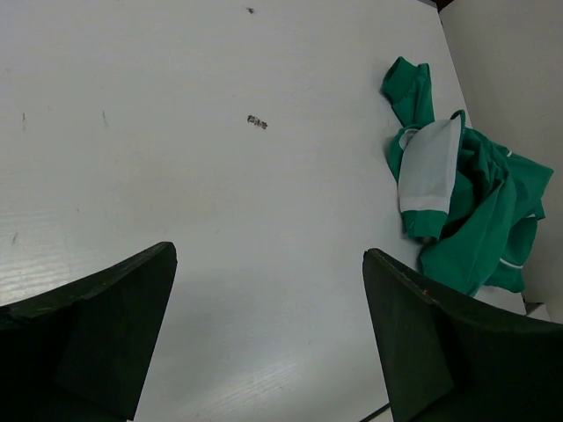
Okay, point 532,165 versus point 296,256: which one's closer to the camera?
Point 296,256
As seen in the photo, which lies farther from the camera: point 461,142 or point 226,264?
Point 461,142
Distance of point 444,22 from the lens?
86.9 cm
In the actual world, point 226,264 is how far from point 122,25?
27.6 cm
